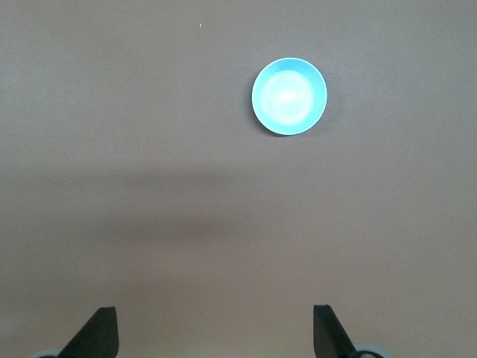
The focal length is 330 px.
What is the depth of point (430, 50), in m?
0.54
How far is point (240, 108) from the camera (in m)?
0.58
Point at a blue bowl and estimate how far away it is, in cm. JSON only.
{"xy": [290, 89], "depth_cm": 56.4}
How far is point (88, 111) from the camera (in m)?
0.59
